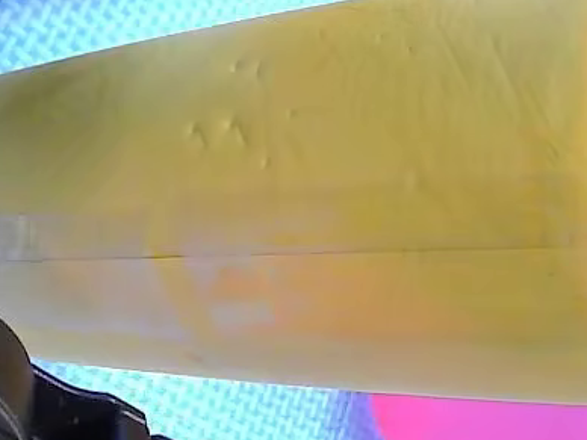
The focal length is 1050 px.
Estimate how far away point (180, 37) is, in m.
0.138
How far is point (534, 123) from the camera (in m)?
0.094
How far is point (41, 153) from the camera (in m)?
0.139
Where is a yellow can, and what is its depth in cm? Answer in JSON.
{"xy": [459, 189], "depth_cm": 9.9}
